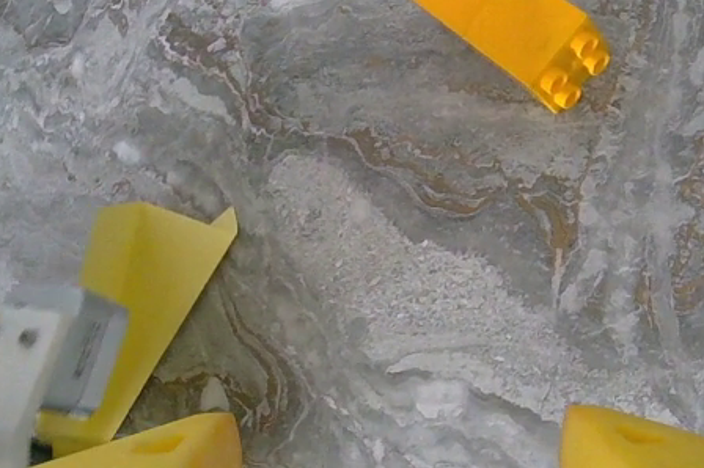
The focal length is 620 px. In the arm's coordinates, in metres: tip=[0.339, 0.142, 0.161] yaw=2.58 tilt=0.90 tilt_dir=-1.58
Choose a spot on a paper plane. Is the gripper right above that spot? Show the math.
Paper plane: pixel (150, 286)
Where the gripper would land: (636, 407)
Gap right in the image ≈ -0.246 m
Gap up in the image ≈ 0.064 m
Image right, in the arm's axes = (cos(yaw), sin(yaw)) = (cos(2.58), sin(2.58)) = (-0.846, 0.533)
Image up, in the arm's axes = (-sin(yaw), cos(yaw)) = (-0.533, -0.846)
Move = gap right × image right + gap up × image up = -0.246 × (-0.846, 0.533) + 0.064 × (-0.533, -0.846) = (0.174, -0.185) m
Target = tip + move = (0.339, 0.142) + (0.174, -0.185) = (0.513, -0.043) m
Distance to move = √(0.174² + (-0.185)²) = 0.254 m
Lined up (within 0.02 m)? 0.254 ≥ 0.02, so no
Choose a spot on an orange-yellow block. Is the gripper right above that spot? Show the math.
Orange-yellow block: pixel (511, 19)
Where the gripper would land: (636, 407)
Gap right in the image ≈ -0.019 m
Gap up in the image ≈ 0.137 m
Image right, in the arm's axes = (cos(yaw), sin(yaw)) = (cos(2.58), sin(2.58)) = (-0.846, 0.533)
Image up, in the arm's axes = (-sin(yaw), cos(yaw)) = (-0.533, -0.846)
Move = gap right × image right + gap up × image up = -0.019 × (-0.846, 0.533) + 0.137 × (-0.533, -0.846) = (-0.057, -0.126) m
Target = tip + move = (0.339, 0.142) + (-0.057, -0.126) = (0.282, 0.016) m
Distance to move = √((-0.057)² + (-0.126)²) = 0.138 m
Lined up (within 0.02 m)? 0.138 ≥ 0.02, so no
